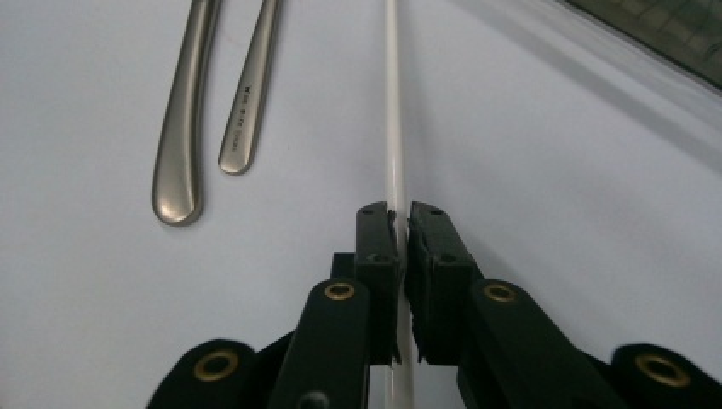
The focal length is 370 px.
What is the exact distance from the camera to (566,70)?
152mm

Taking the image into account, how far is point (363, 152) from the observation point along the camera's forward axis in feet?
0.48

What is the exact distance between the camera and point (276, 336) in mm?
124

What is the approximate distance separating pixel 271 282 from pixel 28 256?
0.315 ft

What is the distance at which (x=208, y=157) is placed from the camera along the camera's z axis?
149mm

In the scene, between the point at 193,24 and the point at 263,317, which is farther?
the point at 193,24

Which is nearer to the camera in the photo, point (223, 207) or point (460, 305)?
point (460, 305)

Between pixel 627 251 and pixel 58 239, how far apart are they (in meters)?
0.21

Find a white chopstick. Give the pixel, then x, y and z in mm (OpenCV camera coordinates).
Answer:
(392, 128), at (13, -30, 146)

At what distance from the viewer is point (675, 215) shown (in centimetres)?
12.9

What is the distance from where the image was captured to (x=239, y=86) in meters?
0.16

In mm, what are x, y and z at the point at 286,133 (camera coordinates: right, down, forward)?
(-30, -29, 150)

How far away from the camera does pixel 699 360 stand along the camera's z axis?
0.373 ft

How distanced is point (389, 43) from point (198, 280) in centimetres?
12.4

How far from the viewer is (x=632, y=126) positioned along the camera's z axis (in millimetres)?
142

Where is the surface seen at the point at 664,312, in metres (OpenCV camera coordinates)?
(0.098, 0.035, 0.119)

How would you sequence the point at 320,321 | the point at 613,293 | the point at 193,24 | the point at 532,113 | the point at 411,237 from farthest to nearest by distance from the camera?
the point at 193,24 > the point at 532,113 > the point at 613,293 > the point at 411,237 > the point at 320,321

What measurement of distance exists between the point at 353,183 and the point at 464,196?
4.1cm
